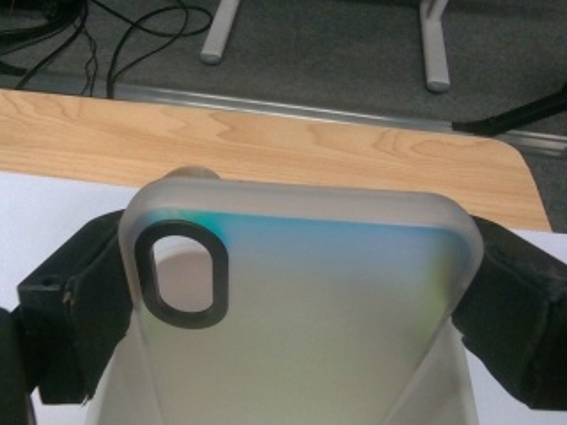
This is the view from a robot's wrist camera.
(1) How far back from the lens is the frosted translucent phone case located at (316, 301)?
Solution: 8.0 centimetres.
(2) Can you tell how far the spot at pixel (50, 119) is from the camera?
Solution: 29.1 centimetres.
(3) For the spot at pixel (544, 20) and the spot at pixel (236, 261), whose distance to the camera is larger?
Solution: The spot at pixel (544, 20).
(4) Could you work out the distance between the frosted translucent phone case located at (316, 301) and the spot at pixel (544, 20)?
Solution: 194.5 centimetres.
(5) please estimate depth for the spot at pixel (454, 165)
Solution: 30.3 centimetres.
